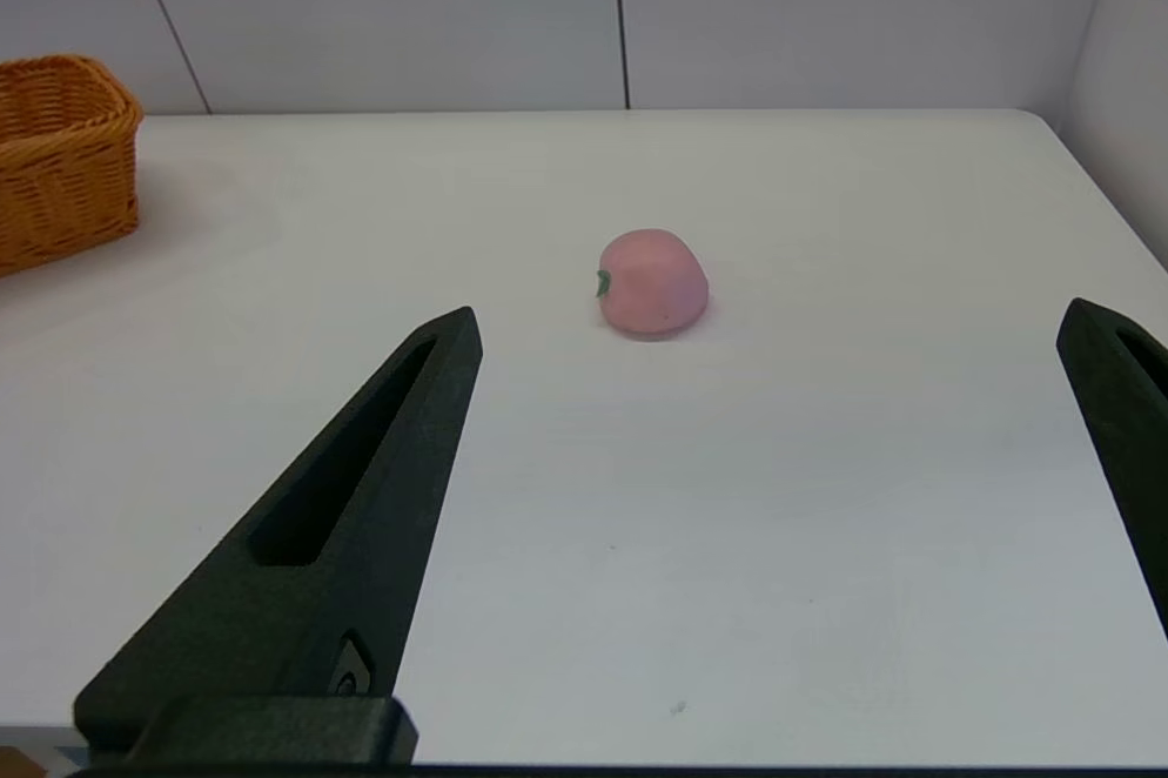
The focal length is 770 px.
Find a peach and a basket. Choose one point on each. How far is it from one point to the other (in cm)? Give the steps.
Peach: at (652, 281), depth: about 42.7 cm
Basket: at (34, 161), depth: about 46.6 cm
Difference across the image: about 40.7 cm
Depth difference = 46.6 - 42.7 = 3.9 cm
Straight-line distance = sqrt(difference across the image^2 + depth difference^2) = sqrt(40.7^2 + 3.9^2) = 40.9 cm
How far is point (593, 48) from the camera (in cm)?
64.1
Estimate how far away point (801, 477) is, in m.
0.356
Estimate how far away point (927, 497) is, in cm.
34.4
